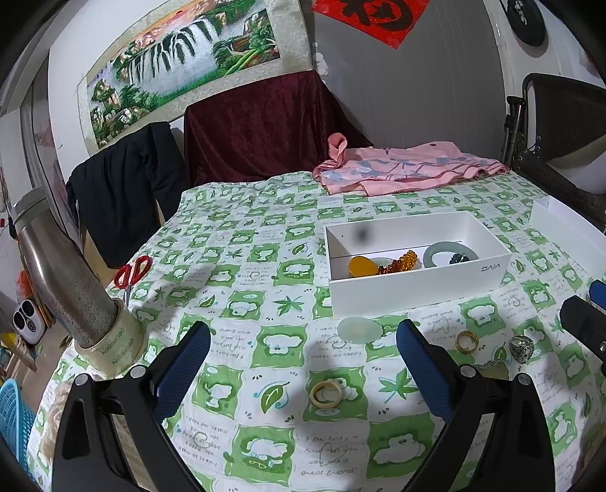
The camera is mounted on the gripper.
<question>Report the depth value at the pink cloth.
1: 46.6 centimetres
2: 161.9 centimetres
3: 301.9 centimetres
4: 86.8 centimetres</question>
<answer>1</answer>
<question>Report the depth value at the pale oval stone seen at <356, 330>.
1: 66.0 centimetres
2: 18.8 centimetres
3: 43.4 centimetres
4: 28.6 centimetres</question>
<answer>2</answer>
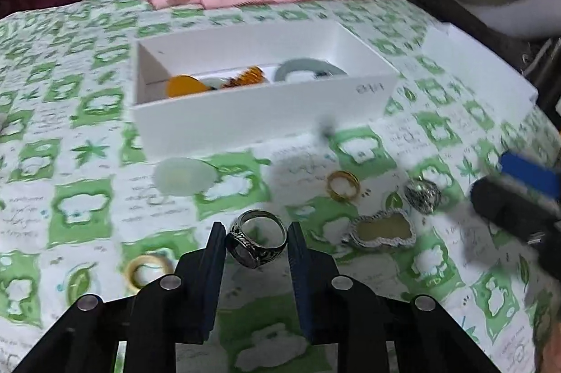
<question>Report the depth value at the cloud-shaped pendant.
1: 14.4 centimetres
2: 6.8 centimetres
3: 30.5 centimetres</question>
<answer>1</answer>
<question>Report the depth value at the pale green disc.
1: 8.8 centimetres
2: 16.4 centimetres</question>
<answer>2</answer>
